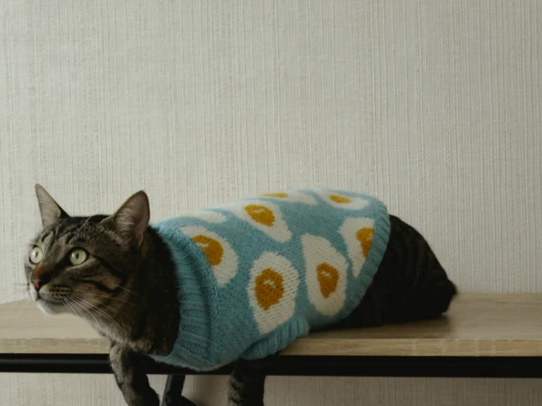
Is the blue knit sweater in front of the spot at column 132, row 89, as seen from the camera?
Yes.
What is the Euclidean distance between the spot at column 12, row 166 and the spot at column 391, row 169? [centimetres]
A straight line from the spot at column 12, row 166 to the spot at column 391, row 169 would be 48.5 cm long.
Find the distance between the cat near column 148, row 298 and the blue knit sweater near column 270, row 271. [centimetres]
The cat near column 148, row 298 and the blue knit sweater near column 270, row 271 sit about 11.7 cm from each other.
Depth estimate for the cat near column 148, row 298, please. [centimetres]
The camera depth at the cat near column 148, row 298 is 99.7 cm.
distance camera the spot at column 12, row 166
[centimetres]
The camera's distance to the spot at column 12, row 166 comes out to 146.5 cm.
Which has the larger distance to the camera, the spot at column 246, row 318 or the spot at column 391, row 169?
Of the spot at column 246, row 318 and the spot at column 391, row 169, the one sitting further away is the spot at column 391, row 169.
